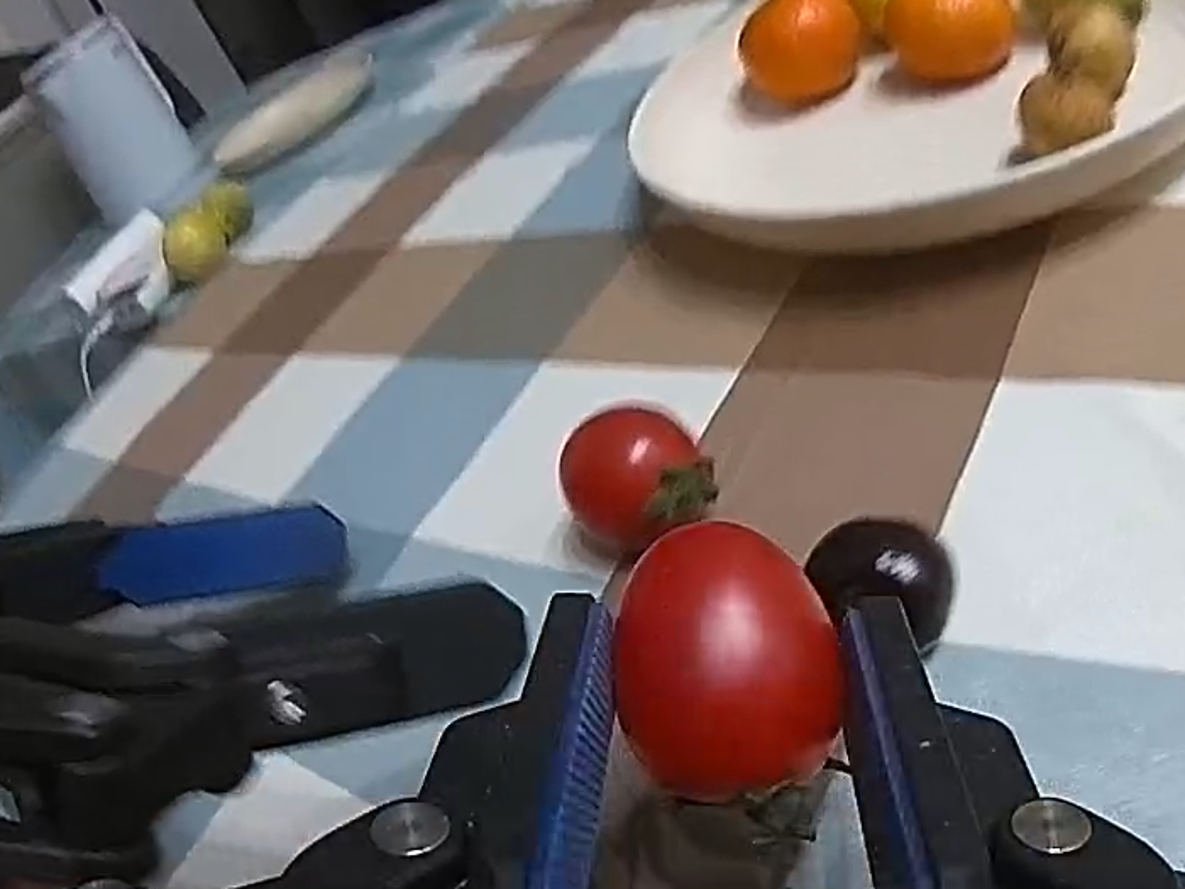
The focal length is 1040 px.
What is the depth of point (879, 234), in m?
0.239
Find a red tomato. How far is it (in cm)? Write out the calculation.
Pixel: (725, 632)
Edge pixels: (728, 522), (728, 798)
Apparent size = 798 − 522 = 276 px
Real size ≈ 3.3 cm
Depth = focal length × real size ÷ apparent size = 1040 × 3.3 ÷ 276 = 12.4 cm
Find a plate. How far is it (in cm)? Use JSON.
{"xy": [754, 166], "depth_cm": 32.4}
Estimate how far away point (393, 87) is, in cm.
96.8
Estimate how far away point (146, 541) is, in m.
0.198
